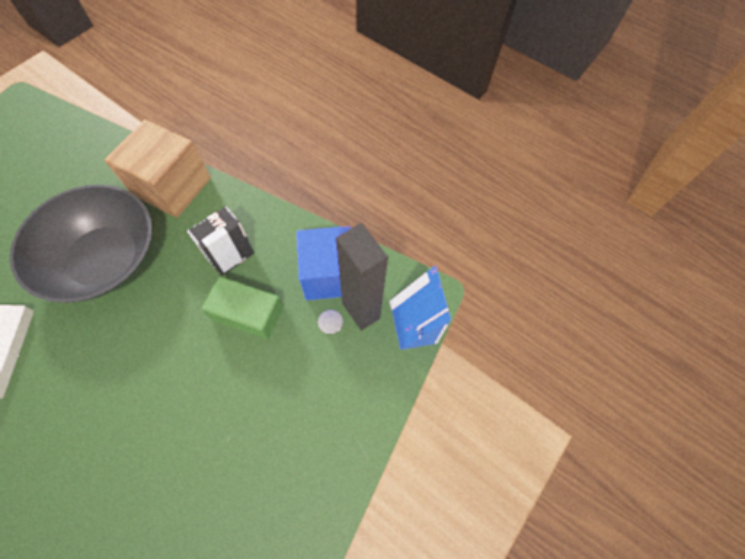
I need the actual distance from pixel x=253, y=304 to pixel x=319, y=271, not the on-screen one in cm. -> 6.4
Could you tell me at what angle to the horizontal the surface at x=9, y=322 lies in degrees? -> 1
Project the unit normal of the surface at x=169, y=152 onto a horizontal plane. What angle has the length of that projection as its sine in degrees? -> 1
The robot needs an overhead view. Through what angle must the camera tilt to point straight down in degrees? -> 24
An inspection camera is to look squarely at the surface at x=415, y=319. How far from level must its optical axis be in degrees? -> 27
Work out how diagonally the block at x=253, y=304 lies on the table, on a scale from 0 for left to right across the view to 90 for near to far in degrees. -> 19
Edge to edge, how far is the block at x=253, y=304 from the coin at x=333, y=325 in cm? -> 3.5
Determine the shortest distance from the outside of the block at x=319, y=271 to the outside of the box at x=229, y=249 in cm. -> 4.7
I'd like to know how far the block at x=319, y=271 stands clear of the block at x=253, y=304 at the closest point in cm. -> 2.1
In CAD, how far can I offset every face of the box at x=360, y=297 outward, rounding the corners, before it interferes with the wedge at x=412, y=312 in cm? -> 1.3
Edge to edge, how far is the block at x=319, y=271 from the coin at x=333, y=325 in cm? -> 1.3
